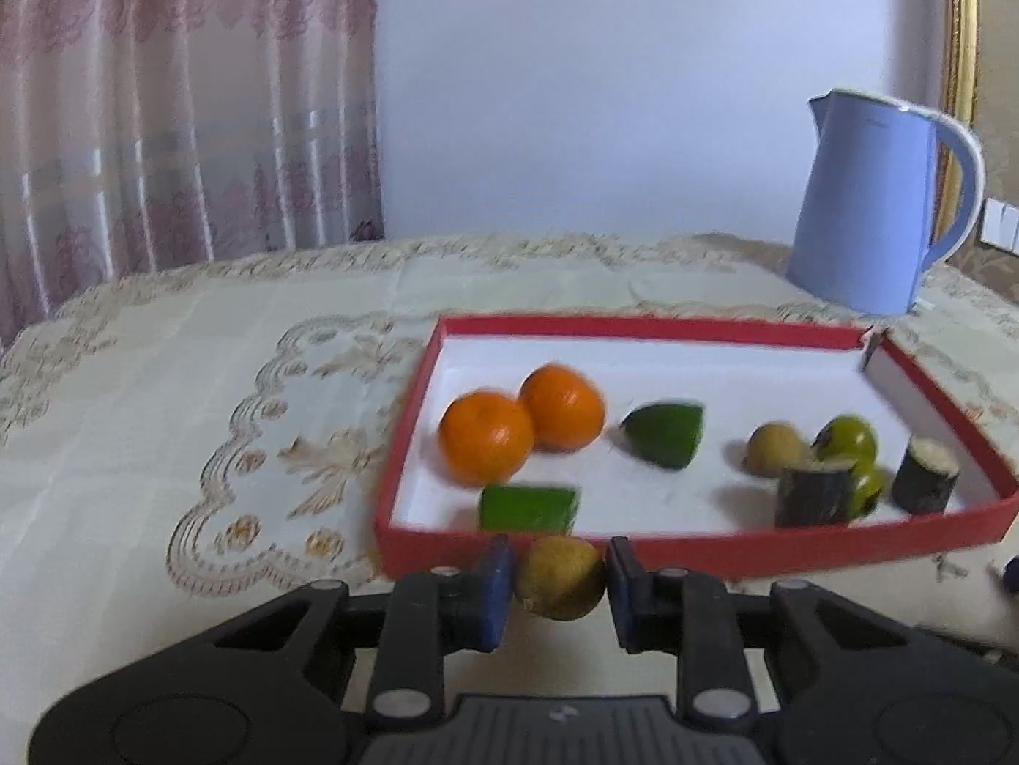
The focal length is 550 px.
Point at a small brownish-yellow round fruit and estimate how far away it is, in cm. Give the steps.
Location: (561, 577)
Endpoints: (552, 619), (570, 537)
Apparent span = sqrt((570 - 552)^2 + (619 - 537)^2) = 84 px
Physical span: about 2.2 cm
Depth = focal length * physical span / apparent span = 550 * 2.2 / 84 = 14.4 cm
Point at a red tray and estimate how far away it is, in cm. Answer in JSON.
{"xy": [688, 548], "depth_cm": 19.2}
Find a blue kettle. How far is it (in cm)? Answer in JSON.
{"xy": [871, 204], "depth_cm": 45.9}
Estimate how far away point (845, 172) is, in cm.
46.2
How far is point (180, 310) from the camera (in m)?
0.430
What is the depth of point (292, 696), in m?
0.058
